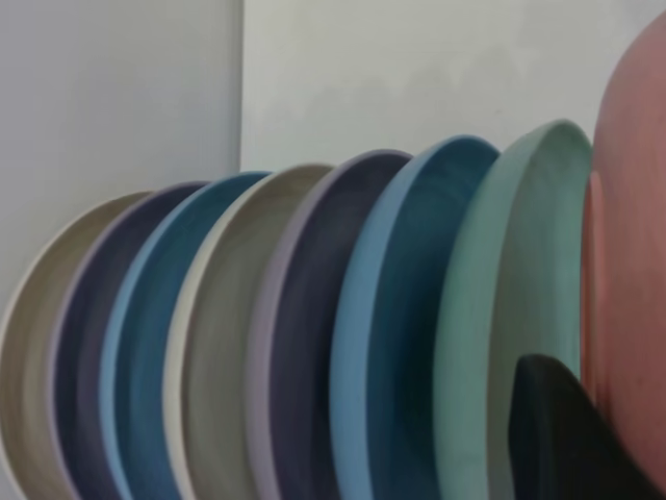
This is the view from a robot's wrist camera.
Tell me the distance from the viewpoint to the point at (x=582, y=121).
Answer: Estimated at 311 mm.
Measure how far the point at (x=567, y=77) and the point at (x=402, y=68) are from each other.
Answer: Roughly 101 mm.
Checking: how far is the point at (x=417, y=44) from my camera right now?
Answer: 373 mm from the camera.
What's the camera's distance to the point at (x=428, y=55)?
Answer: The camera is 368 mm from the point at (x=428, y=55).
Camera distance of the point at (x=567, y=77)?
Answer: The point at (x=567, y=77) sits about 315 mm away.
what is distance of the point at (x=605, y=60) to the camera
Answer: I'd estimate 304 mm.
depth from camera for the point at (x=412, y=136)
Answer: 374 mm from the camera.
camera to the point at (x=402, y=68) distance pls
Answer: Depth: 379 mm.
